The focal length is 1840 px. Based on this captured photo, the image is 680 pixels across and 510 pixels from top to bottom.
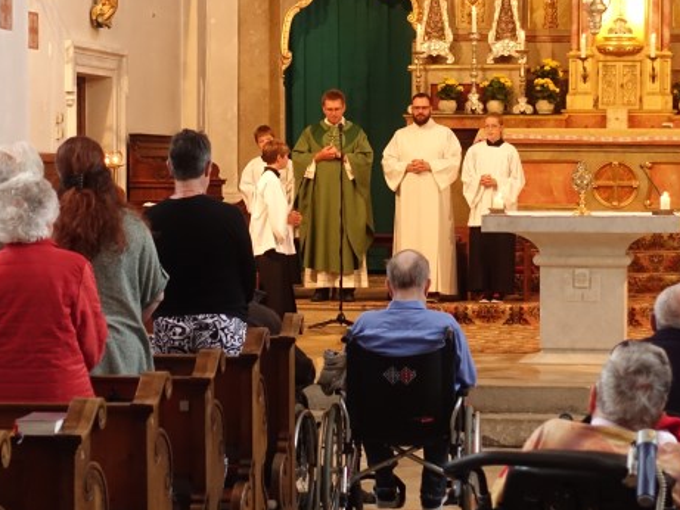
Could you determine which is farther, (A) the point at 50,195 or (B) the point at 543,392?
(B) the point at 543,392

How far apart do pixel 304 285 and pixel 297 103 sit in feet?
7.66

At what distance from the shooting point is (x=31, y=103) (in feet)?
40.7

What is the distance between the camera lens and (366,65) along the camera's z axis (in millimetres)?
17198

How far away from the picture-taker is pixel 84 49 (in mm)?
13543

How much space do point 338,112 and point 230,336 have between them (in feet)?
23.0

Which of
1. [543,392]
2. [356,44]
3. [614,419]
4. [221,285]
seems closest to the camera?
[614,419]

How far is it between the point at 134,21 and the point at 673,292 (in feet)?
31.5

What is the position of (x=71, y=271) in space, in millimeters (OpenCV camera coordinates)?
(-762, 48, 5257)

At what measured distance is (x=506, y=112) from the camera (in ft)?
52.4

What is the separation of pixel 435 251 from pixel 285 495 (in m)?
7.51

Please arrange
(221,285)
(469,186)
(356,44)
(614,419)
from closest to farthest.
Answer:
(614,419)
(221,285)
(469,186)
(356,44)

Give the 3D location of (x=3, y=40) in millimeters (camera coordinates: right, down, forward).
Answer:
(-2004, -1280, 11019)

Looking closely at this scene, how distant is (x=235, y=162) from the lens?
1669 cm

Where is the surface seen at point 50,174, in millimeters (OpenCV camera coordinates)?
(-1697, -473, 10865)

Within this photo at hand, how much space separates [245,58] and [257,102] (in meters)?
0.42

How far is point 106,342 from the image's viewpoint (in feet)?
19.9

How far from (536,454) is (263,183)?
362 inches

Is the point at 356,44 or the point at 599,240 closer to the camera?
the point at 599,240

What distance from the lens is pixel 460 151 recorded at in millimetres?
14713

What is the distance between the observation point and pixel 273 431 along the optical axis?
7.47 meters

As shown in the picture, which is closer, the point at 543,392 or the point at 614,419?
the point at 614,419

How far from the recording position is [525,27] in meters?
16.7
